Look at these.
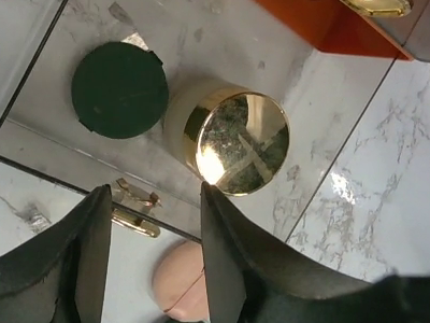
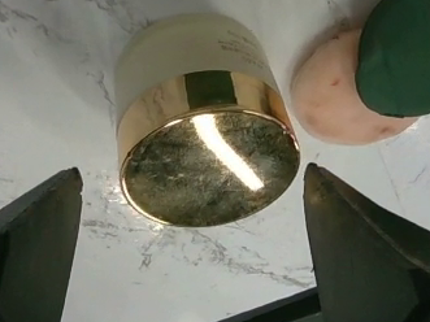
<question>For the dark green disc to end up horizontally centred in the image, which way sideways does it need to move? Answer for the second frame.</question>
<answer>Left.</answer>
